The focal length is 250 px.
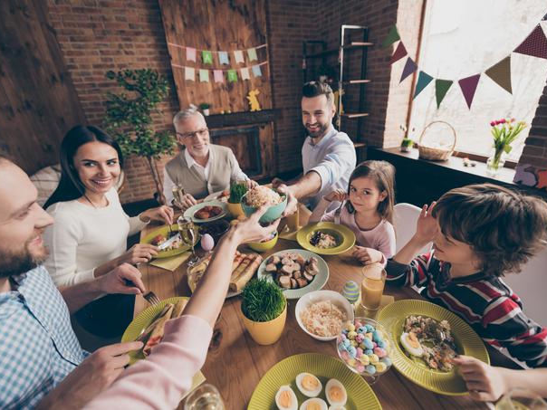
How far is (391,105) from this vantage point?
3705mm

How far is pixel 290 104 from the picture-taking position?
516 centimetres

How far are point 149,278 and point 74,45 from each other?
4.29 metres

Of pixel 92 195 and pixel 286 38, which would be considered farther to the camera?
pixel 286 38

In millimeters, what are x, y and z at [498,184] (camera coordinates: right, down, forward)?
(2251, -209, 2400)

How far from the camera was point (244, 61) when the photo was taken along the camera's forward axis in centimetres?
456

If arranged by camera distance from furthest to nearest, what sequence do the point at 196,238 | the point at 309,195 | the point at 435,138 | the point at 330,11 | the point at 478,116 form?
the point at 330,11
the point at 435,138
the point at 478,116
the point at 309,195
the point at 196,238

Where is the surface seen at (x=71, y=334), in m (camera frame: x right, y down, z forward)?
(-0.87, 0.56, 1.12)

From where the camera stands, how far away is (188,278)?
3.74 ft

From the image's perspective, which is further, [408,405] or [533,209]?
[533,209]

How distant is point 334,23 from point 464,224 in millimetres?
4844

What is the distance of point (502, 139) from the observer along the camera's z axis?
7.90ft

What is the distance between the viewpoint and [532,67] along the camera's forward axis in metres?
2.42

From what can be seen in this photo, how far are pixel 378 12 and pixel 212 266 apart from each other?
435 centimetres

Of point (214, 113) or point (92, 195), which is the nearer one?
point (92, 195)

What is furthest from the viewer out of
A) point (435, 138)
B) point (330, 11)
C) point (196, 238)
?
point (330, 11)

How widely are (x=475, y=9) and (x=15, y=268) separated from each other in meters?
4.45

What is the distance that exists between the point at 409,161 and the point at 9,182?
3.71 m

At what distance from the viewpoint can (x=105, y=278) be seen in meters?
1.24

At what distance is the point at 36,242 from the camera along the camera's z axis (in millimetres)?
907

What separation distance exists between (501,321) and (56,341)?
1590mm

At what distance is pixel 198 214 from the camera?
1.76 metres

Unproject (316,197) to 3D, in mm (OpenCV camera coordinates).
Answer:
(412, -69, 2351)
